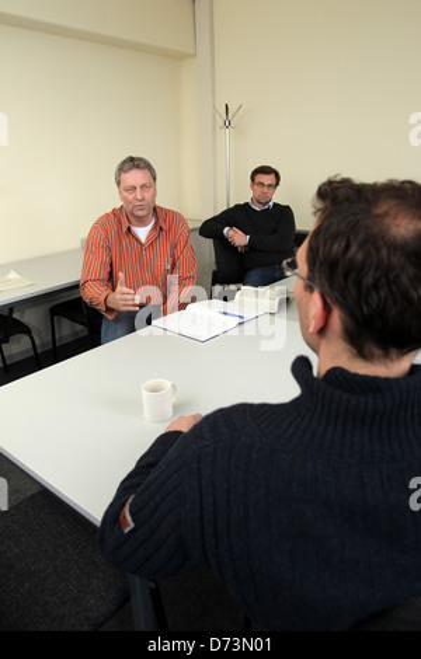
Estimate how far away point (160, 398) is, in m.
1.203
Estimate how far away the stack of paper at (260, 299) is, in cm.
205.7
